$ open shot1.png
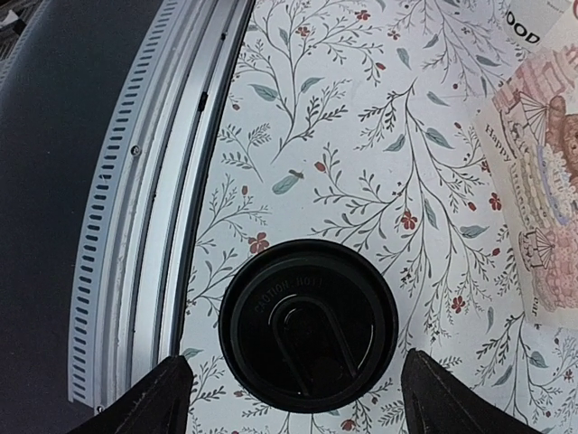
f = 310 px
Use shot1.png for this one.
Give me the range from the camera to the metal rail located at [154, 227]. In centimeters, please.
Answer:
27.2
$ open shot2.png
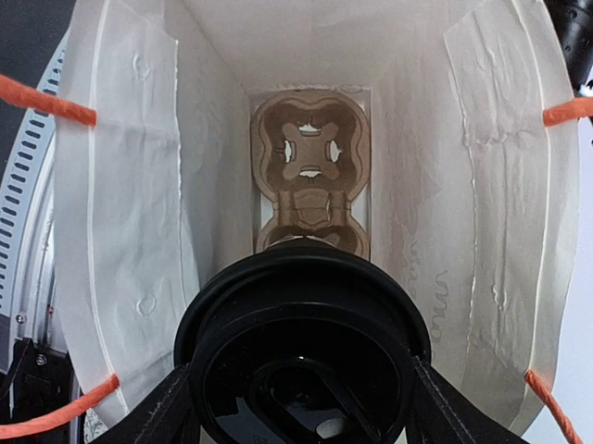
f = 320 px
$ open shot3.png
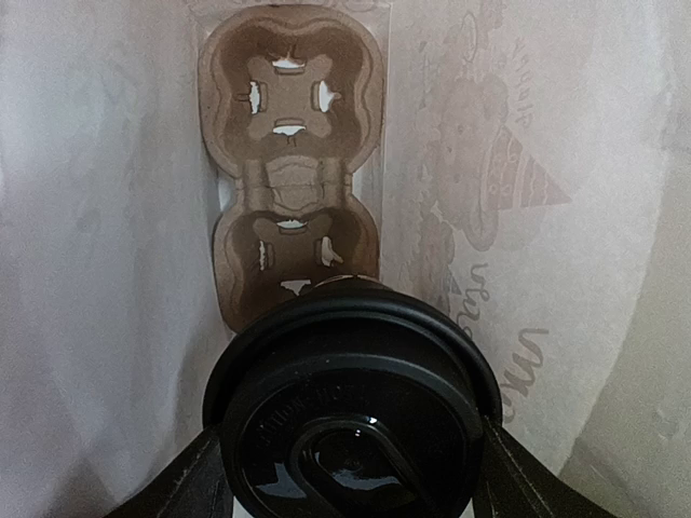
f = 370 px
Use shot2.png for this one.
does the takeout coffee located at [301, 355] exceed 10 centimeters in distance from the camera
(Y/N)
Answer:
N.
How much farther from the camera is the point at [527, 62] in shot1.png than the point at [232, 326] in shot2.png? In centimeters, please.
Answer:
8.4
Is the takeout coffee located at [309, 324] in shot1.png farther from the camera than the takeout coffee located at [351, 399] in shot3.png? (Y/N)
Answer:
Y.
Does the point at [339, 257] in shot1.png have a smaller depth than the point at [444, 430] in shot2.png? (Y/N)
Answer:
N.
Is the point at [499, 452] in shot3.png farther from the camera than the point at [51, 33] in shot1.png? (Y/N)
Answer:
N.
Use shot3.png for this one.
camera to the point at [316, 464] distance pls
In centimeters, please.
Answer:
8.3
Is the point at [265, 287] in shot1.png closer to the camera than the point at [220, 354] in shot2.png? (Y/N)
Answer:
N.
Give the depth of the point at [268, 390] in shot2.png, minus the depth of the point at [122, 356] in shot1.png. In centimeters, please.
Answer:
-16.5
